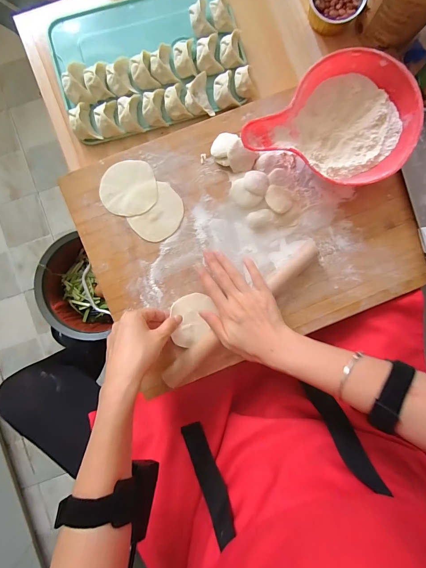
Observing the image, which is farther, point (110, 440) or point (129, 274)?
point (129, 274)

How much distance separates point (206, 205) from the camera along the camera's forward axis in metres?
0.420

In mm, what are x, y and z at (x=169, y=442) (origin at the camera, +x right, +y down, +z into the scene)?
(-65, 240, 450)

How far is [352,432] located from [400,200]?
0.334m

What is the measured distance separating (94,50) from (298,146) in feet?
1.159

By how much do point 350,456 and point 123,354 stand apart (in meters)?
0.296

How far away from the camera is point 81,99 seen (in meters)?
0.418

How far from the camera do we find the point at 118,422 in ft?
0.946

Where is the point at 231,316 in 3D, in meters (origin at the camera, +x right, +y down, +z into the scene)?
(0.023, 0.042, 0.377)

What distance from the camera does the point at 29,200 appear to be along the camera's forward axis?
994 millimetres

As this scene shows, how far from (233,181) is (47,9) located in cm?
39.9

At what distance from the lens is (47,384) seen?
492 millimetres

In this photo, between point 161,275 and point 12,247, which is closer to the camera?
point 161,275

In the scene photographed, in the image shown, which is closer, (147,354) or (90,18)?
(147,354)

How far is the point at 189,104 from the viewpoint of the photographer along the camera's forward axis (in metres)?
0.419

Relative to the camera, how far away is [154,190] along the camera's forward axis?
418mm

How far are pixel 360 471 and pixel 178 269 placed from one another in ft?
1.095

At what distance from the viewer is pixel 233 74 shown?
42.6 cm

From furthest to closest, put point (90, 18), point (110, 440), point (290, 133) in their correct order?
1. point (90, 18)
2. point (290, 133)
3. point (110, 440)

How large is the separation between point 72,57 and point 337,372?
1.891 ft

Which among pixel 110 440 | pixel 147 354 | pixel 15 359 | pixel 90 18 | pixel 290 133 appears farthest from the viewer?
pixel 15 359

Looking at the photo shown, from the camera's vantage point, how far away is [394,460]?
1.191 feet

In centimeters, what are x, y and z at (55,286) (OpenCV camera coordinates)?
(-39.3, 0.7, 73.2)
